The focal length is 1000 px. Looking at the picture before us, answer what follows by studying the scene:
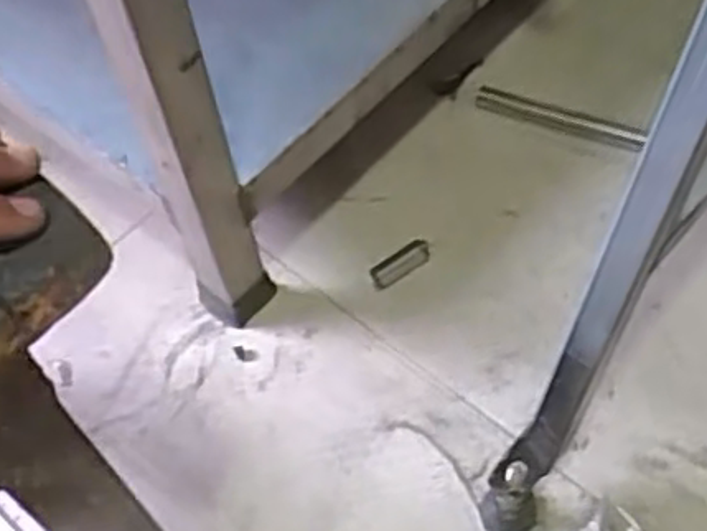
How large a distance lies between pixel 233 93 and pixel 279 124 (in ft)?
0.207

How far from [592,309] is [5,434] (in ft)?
1.023

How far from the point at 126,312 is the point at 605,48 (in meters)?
0.491

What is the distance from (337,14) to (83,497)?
1.481ft

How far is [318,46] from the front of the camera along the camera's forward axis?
767 millimetres

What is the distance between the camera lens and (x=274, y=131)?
28.32 inches

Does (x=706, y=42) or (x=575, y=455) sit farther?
(x=575, y=455)

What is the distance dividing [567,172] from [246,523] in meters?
0.393

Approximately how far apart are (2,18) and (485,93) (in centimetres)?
42.3

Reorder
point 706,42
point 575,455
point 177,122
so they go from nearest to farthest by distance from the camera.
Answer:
point 706,42
point 177,122
point 575,455

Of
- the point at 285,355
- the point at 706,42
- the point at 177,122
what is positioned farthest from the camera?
the point at 285,355

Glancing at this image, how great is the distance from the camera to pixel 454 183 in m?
0.861

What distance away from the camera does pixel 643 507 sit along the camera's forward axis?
2.292 feet

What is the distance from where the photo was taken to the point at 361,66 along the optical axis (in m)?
0.750

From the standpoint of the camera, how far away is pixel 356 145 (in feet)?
2.851

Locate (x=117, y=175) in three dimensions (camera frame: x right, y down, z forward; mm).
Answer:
(-176, -67, 756)

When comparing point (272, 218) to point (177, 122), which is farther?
point (272, 218)

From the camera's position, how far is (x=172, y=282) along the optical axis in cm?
84.1

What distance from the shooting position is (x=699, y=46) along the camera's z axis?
0.443 metres

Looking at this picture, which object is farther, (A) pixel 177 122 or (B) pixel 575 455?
(B) pixel 575 455

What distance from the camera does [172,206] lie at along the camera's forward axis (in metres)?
0.703

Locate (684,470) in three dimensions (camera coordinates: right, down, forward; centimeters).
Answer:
(23.8, 14.7, 70.7)

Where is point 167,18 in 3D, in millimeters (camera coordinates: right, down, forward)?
(-103, -137, 561)
